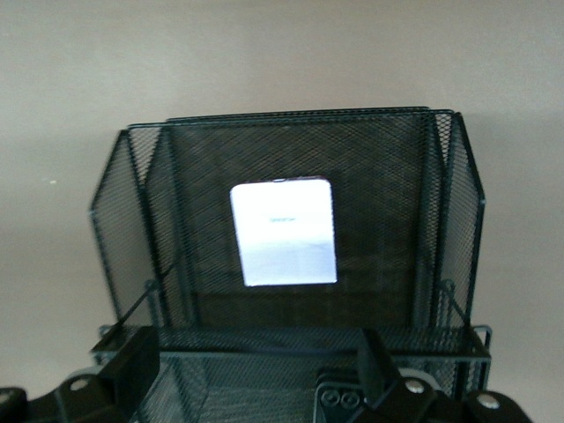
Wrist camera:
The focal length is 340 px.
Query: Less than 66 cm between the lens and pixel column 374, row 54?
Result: Yes
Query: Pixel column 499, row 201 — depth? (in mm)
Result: 316 mm
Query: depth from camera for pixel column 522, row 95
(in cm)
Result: 28.7 cm
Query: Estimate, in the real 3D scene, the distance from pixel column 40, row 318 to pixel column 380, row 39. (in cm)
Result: 48.4 cm
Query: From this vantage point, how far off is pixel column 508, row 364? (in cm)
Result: 36.9 cm
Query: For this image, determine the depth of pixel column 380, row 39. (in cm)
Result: 28.4 cm
